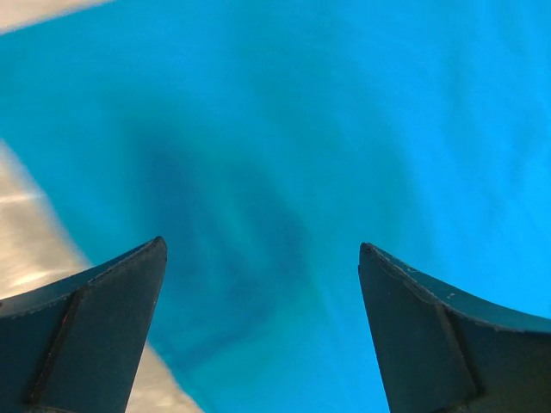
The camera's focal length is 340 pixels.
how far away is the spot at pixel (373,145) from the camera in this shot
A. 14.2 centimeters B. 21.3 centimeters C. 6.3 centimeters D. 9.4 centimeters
B
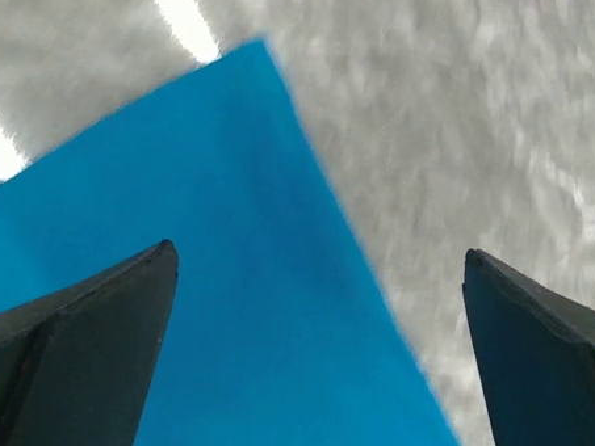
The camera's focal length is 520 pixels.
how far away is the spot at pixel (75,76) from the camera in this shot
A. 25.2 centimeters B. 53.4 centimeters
A
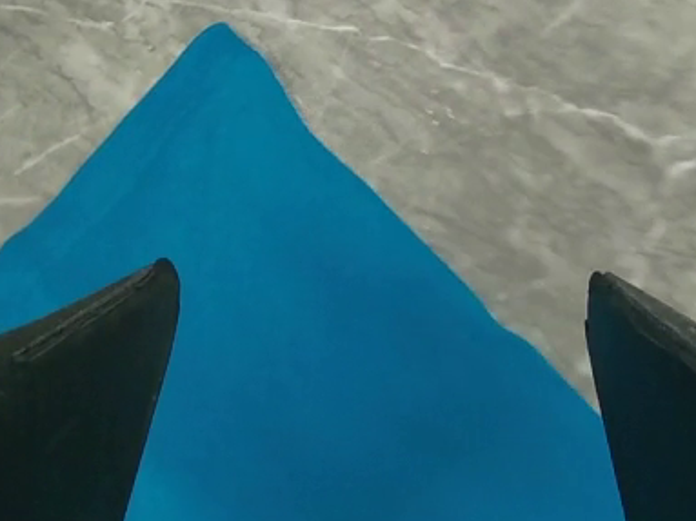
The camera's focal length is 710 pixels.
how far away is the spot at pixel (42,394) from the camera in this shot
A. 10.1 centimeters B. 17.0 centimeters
A
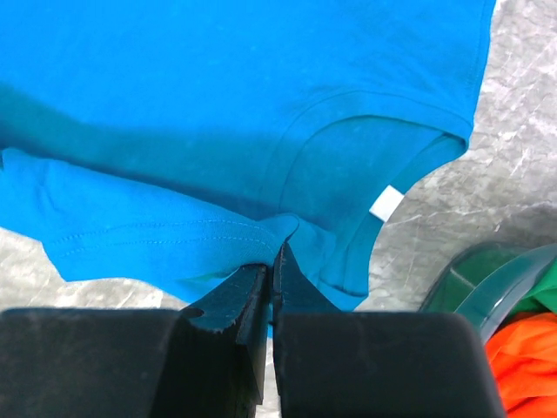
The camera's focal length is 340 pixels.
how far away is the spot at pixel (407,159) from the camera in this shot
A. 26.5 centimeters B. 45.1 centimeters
A
